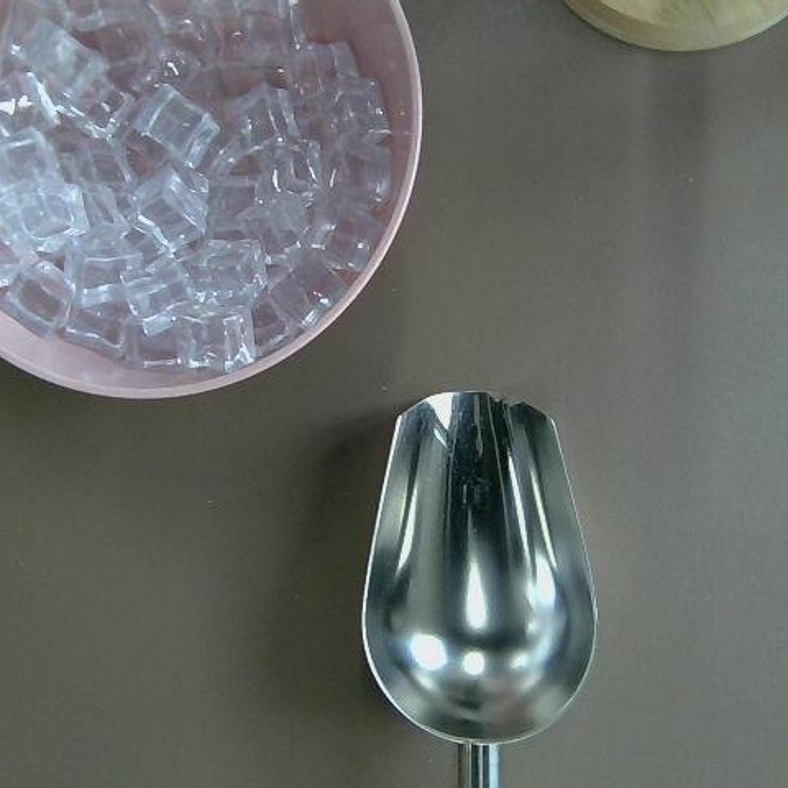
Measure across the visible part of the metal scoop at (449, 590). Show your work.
True span ≈ 9.6 cm
Edges: (365, 590), (591, 590)
Span in pixels = 591 - 365 = 226 px
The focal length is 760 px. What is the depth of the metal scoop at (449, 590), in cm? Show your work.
Distance from the camera = focal length * true span / span in pixels = 760 * 9.6 / 226 = 32.3 cm
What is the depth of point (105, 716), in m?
0.367
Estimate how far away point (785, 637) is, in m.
0.348
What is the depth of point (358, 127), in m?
0.310
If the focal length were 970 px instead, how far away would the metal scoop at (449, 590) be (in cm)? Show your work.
Distance from the camera = focal length * true span / span in pixels = 970 * 9.6 / 226 = 41.2 cm
